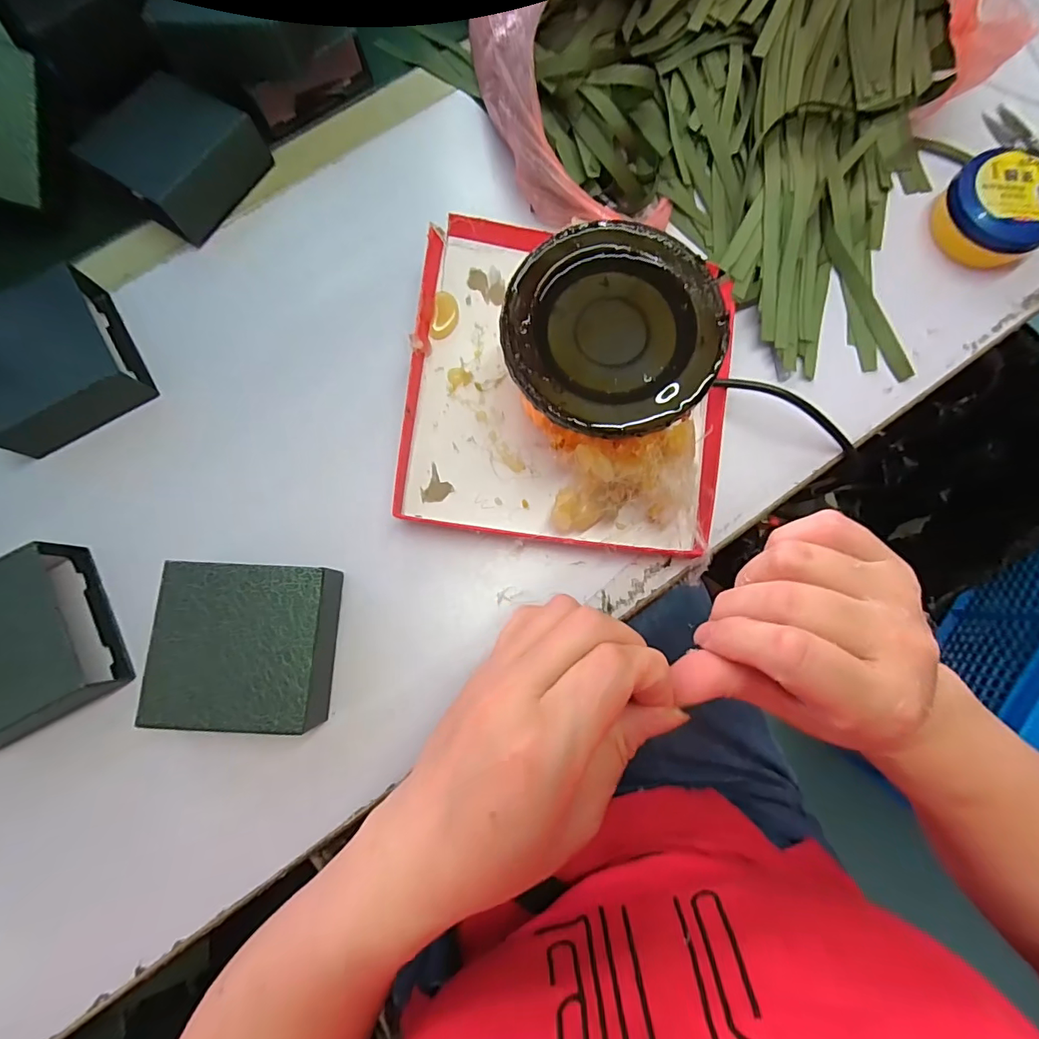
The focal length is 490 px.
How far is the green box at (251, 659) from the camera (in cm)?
28.4
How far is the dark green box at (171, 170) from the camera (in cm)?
34.8
